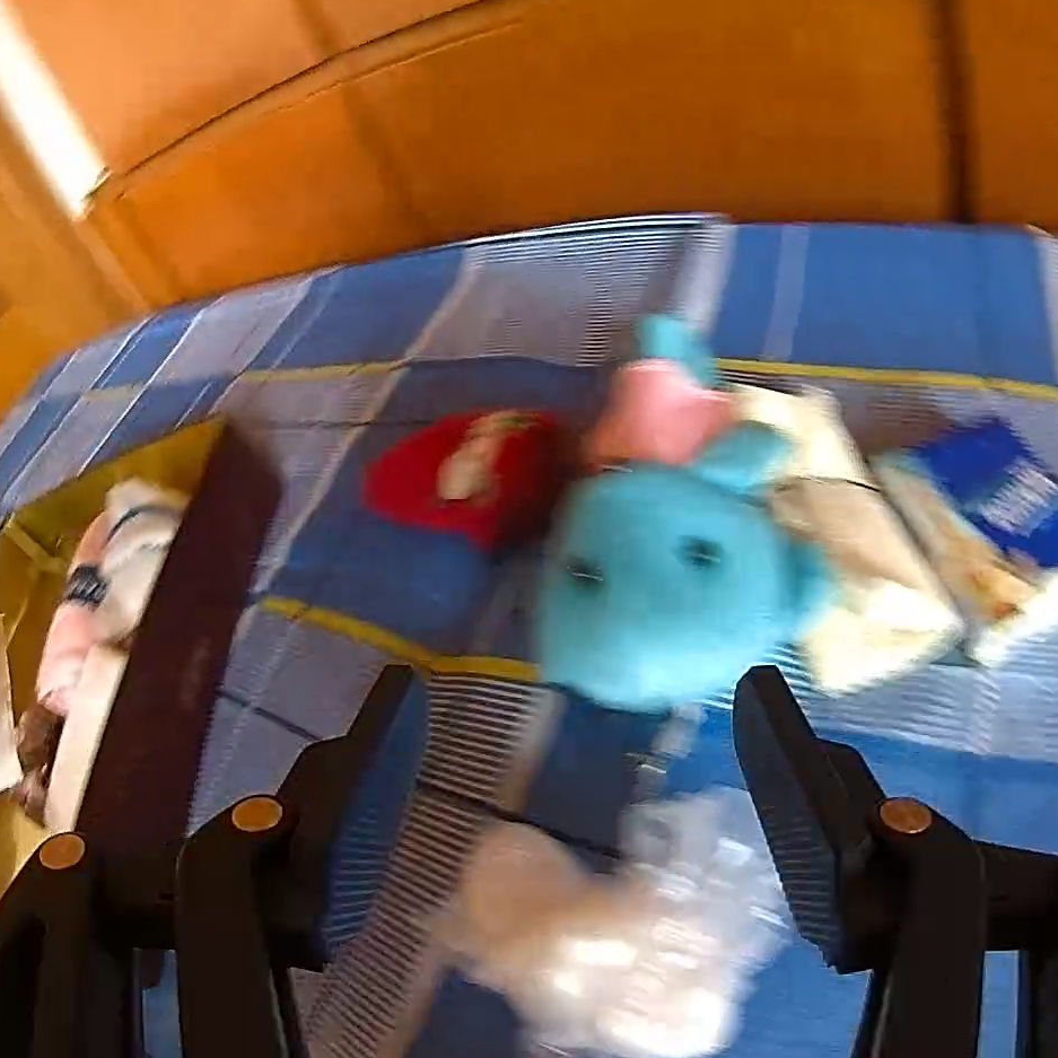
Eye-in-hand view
Imagine a barrier running down the left edge of the frame. Which would be nearer to it sideways, the small packet at 998,526 or the teal plush toy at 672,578?
Answer:
the teal plush toy
Picture this frame reflected across its vertical center line. On which side of the small packet at 998,526, left or right, does the teal plush toy land?
Answer:
right
